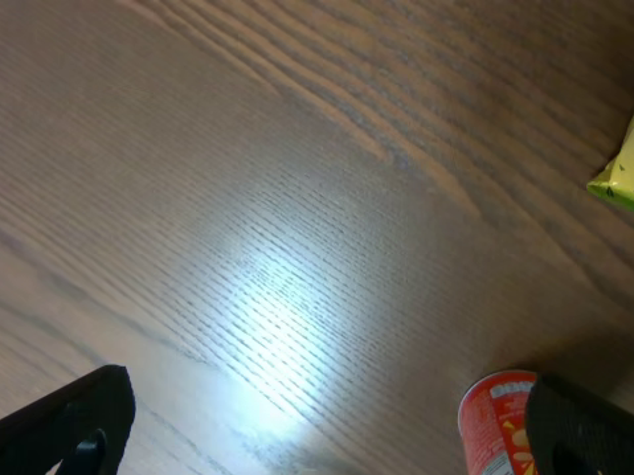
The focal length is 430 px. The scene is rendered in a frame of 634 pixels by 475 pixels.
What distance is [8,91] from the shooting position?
296 millimetres

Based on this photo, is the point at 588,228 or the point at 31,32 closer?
the point at 588,228

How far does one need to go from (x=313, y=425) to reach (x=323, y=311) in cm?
8.3

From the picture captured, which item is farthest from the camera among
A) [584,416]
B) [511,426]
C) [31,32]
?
[31,32]

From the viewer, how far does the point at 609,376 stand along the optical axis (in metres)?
0.24

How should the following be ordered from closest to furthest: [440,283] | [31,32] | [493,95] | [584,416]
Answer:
[584,416], [493,95], [440,283], [31,32]

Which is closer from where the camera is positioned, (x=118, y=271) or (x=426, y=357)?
(x=426, y=357)

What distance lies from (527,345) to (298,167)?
173 millimetres

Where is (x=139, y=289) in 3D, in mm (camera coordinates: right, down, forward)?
(-124, 36, 303)

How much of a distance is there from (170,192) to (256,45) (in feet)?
0.35

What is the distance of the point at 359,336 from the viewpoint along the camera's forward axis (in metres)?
0.27

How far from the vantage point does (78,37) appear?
0.28m

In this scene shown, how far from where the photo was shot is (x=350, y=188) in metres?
0.26

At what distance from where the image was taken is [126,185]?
29.0 centimetres

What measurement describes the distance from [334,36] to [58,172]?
0.21 meters

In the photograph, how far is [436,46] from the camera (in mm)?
232

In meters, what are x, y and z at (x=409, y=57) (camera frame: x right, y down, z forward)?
(0.051, -0.099, 0.236)

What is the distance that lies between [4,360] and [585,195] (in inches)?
16.87

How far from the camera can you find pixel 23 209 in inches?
12.28

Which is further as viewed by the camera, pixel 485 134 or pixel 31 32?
pixel 31 32

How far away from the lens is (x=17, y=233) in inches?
12.49

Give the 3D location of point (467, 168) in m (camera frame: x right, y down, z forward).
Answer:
(0.085, -0.039, 0.240)

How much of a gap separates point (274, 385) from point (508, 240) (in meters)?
0.18
